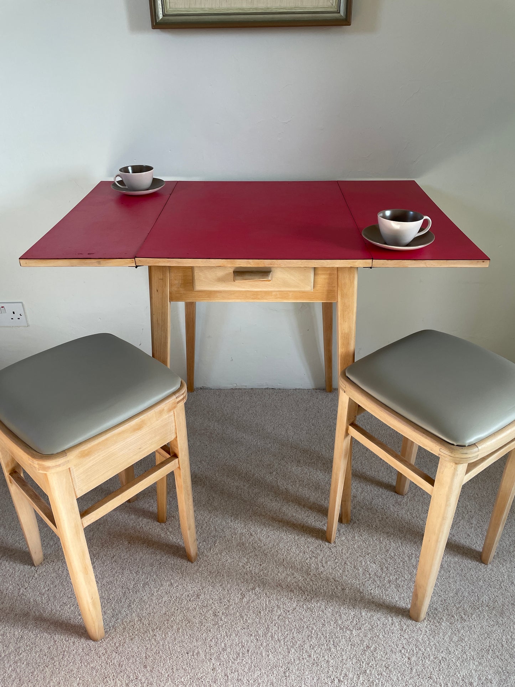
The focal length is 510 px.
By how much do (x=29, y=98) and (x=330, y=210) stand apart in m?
1.01

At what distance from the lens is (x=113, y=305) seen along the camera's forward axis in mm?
1933

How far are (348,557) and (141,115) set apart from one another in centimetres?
146

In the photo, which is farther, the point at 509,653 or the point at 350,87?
the point at 350,87

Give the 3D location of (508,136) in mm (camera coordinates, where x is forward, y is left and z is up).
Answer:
(1613, -797, 658)

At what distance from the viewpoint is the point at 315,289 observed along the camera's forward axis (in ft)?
4.20

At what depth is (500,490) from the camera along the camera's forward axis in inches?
51.3

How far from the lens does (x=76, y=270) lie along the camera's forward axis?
1871 mm

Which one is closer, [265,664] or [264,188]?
[265,664]

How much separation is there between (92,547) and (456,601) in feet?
3.24

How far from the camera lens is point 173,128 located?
63.7 inches

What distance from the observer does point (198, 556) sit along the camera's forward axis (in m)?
1.41

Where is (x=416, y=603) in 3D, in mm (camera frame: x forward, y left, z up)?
(1218, -382, -623)

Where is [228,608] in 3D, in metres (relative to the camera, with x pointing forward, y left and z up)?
(1.28, 0.07, -0.67)

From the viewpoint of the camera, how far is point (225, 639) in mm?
1209

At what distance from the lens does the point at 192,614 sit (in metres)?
1.26

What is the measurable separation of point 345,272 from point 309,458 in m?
0.78

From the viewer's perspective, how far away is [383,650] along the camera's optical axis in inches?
46.5

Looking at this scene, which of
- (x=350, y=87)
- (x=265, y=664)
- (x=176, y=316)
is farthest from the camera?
(x=176, y=316)

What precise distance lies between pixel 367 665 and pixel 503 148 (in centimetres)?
154

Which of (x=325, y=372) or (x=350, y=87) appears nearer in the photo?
(x=350, y=87)

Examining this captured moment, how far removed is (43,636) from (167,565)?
1.08ft

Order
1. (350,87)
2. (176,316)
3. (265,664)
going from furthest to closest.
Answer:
(176,316) > (350,87) > (265,664)
